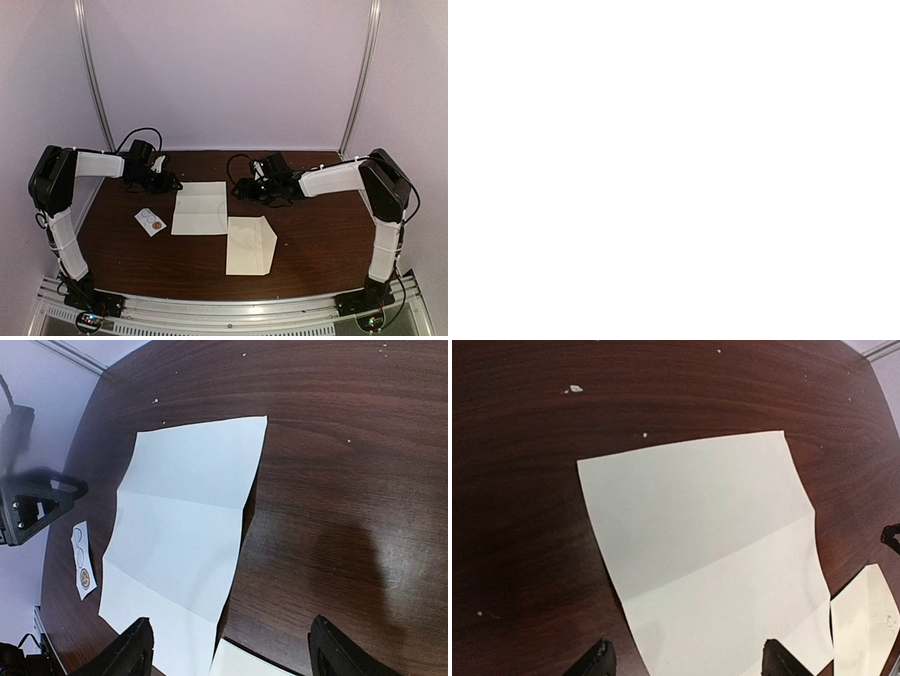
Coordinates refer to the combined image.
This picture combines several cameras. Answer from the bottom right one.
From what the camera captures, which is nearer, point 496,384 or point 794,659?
point 794,659

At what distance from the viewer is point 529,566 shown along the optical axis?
0.119m

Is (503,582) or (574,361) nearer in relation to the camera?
(503,582)

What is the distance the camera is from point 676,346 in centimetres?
18.5

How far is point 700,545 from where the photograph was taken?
166 millimetres

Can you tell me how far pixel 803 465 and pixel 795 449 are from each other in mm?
18

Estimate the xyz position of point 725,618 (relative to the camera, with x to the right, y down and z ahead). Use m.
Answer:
(0.034, 0.077, 0.166)

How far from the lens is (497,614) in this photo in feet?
0.347

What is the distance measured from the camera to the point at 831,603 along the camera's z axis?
226 mm

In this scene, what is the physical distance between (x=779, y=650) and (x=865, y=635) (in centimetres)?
32.2

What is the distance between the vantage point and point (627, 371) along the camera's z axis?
0.162 m

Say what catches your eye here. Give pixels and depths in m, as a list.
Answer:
- envelope [864,627]: 0.262 m
- letter [710,566]: 0.167 m

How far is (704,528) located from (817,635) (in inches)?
6.78

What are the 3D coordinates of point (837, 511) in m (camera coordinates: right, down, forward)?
(0.184, 0.003, 0.254)

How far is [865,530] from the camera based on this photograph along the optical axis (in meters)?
0.286

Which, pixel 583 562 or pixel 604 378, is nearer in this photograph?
pixel 583 562

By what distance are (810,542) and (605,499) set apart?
187 millimetres

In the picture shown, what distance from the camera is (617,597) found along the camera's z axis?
137 millimetres
